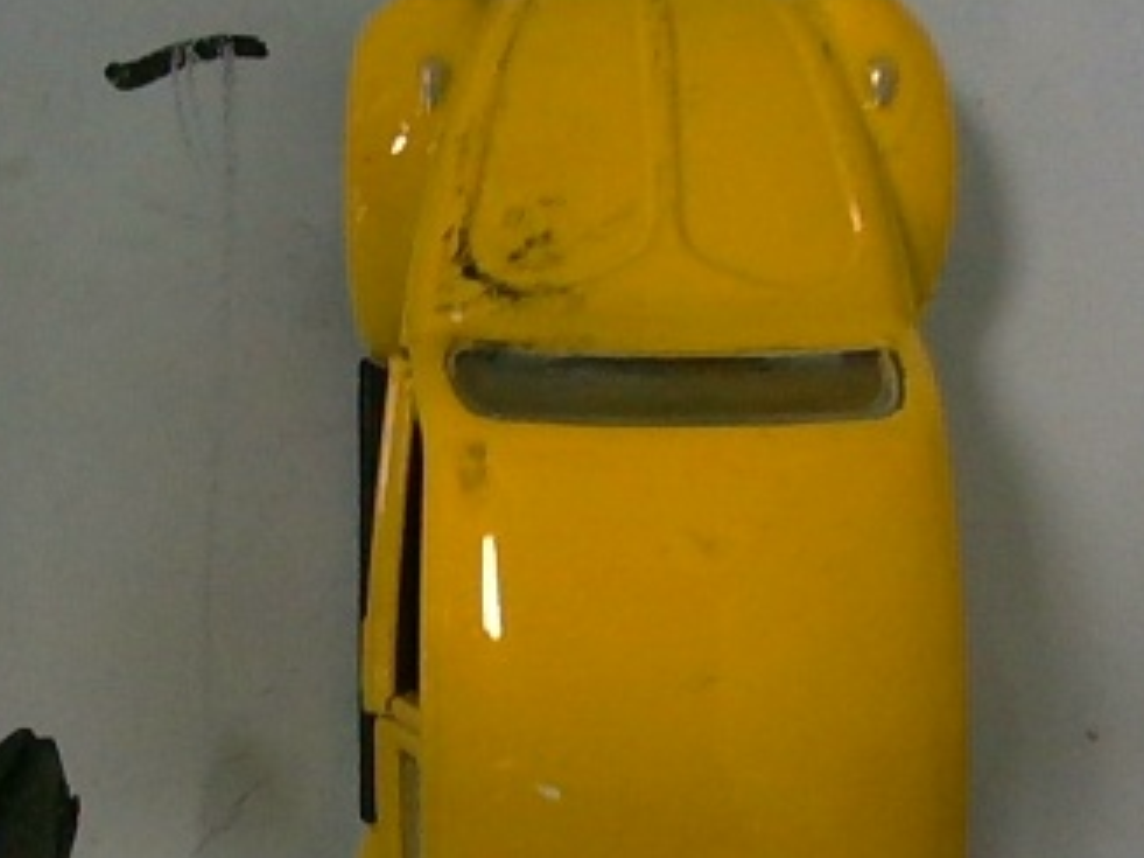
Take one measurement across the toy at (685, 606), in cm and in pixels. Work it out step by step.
Actual span ≈ 3.9 cm
Opposite edges: (367, 608), (961, 606)
Span in pixels = √((961 - 367)² + (608 - 606)²) = 594 px
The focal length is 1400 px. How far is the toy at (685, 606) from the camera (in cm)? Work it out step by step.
Distance = focal length × actual span / span in pixels = 1400 × 3.9 / 594 = 9.2 cm
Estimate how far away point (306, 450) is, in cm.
12.0
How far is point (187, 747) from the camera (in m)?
0.118
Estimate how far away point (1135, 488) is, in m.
0.123
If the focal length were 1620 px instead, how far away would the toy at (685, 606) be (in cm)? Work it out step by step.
Distance = focal length × actual span / span in pixels = 1620 × 3.9 / 594 = 10.6 cm
